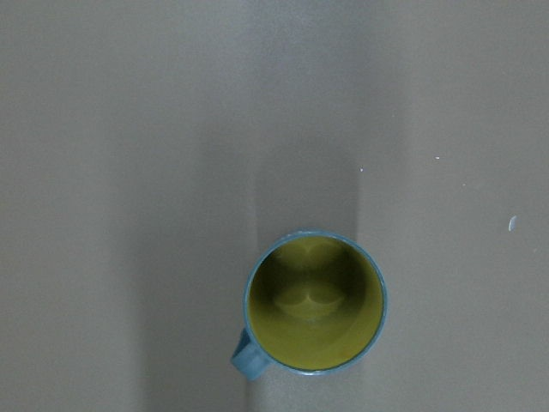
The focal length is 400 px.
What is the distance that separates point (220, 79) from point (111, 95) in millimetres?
93

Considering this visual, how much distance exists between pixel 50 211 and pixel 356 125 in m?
0.27

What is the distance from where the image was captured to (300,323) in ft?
1.07

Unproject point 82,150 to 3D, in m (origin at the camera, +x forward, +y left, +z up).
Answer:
(0.335, 0.162, 0.046)

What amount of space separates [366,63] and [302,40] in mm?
56

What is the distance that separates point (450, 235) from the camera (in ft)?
1.06

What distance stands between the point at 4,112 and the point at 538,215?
45.4 cm

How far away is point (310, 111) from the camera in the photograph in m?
0.33

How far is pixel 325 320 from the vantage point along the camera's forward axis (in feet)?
1.06

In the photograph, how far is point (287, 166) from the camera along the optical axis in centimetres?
32.8

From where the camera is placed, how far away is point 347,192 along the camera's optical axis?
32.7 centimetres

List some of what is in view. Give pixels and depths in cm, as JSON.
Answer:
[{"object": "slate-blue cup", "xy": [315, 300], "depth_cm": 32.8}]

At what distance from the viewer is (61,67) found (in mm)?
335

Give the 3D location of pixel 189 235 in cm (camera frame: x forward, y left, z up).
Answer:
(33.2, 7.2, -2.6)

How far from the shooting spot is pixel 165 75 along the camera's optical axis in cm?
33.2
